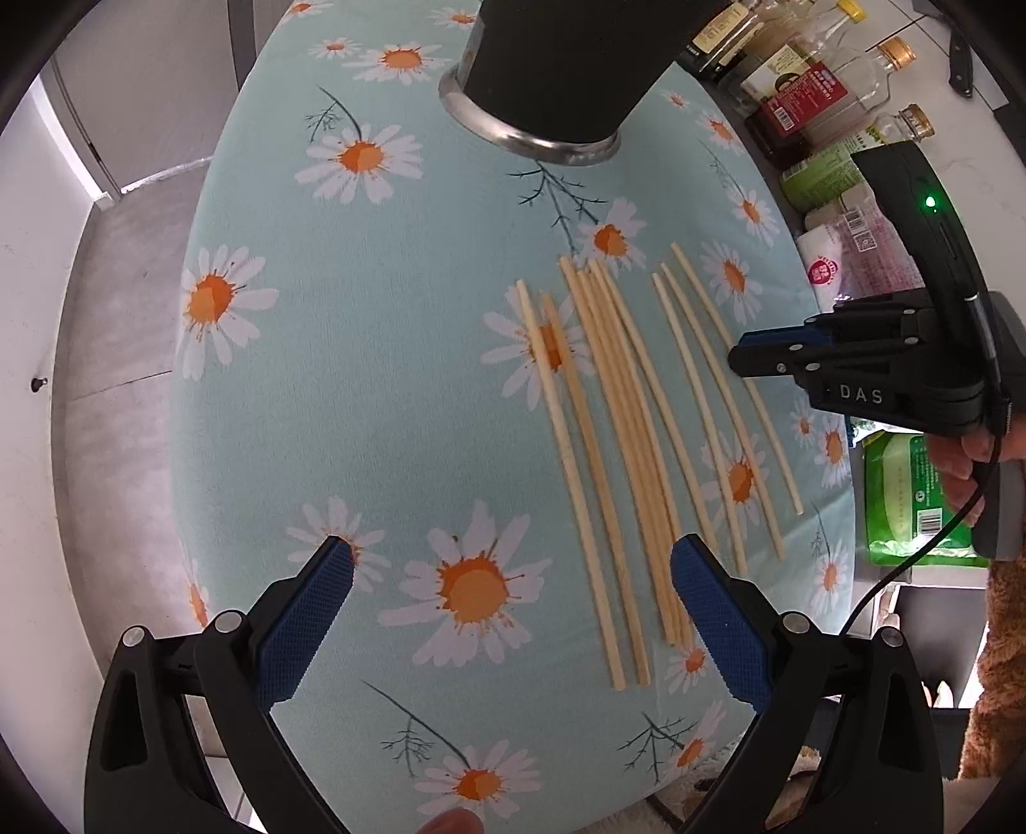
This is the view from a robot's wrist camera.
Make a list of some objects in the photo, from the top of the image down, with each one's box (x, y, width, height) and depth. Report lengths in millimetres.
white plastic tube: [796, 225, 47, 87], 241 mm
wooden chopstick: [591, 260, 100, 387], 175 mm

